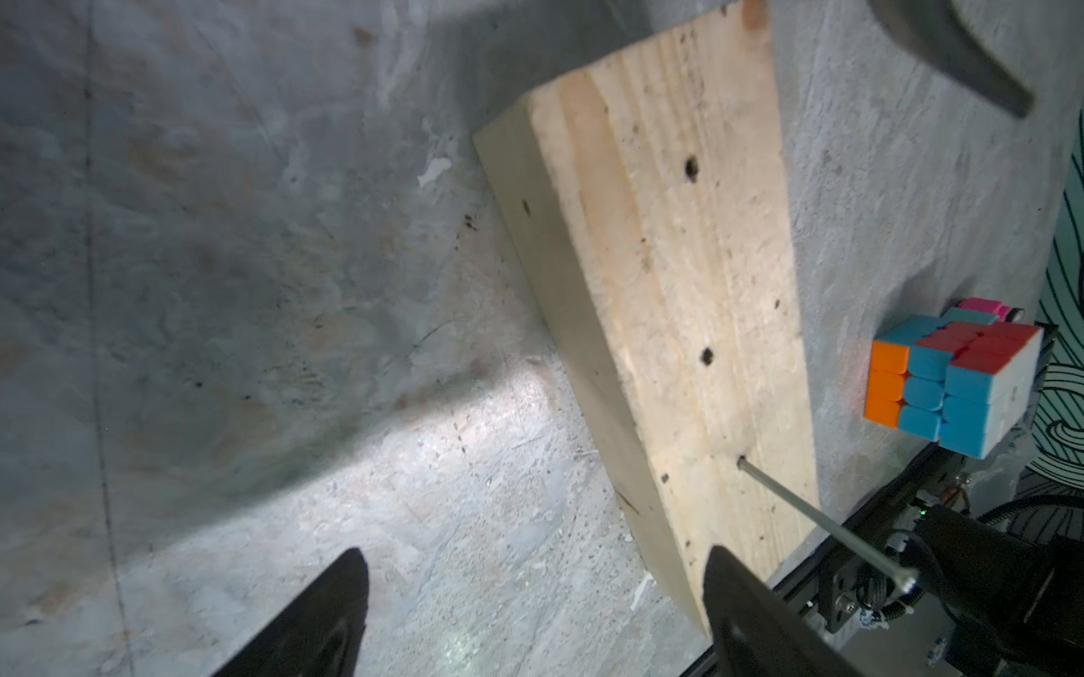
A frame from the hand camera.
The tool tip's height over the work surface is 5 cm.
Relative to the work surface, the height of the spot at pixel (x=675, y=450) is 4 cm.
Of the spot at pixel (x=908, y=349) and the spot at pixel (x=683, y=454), the spot at pixel (x=683, y=454) is higher.
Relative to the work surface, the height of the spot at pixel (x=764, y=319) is 4 cm.
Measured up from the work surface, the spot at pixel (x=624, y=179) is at 4 cm.
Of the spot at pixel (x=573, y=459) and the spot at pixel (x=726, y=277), the spot at pixel (x=726, y=277) is higher.
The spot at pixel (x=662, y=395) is 4 cm above the work surface.
